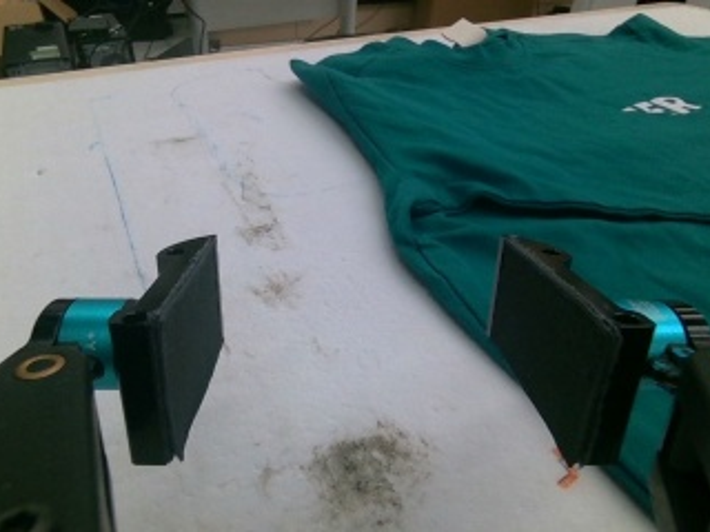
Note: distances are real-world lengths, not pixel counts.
- Please give distance of point (211, 490) from point (558, 422). A rough figure will do.
- In the real scene, point (211, 490) and point (558, 422) are separated by 3 inches, point to point.
- Is point (404, 60) nearer the camera than point (416, 320) is? True or false?
- False.
- How far back from the lens is point (498, 211)? A rough figure will do.
- The estimated depth of point (498, 211) from the camera is 8 inches.
- the depth at point (648, 417)? A rough figure will do.
- Point (648, 417) sits 5 inches from the camera.
- Find the depth of point (542, 397). A rough figure will do.
- Relative to the camera, point (542, 397) sits at a depth of 4 inches.
- For this image, determine the depth of point (211, 490). A rough figure will do.
- Along the camera's viewing axis, point (211, 490) is 5 inches out.
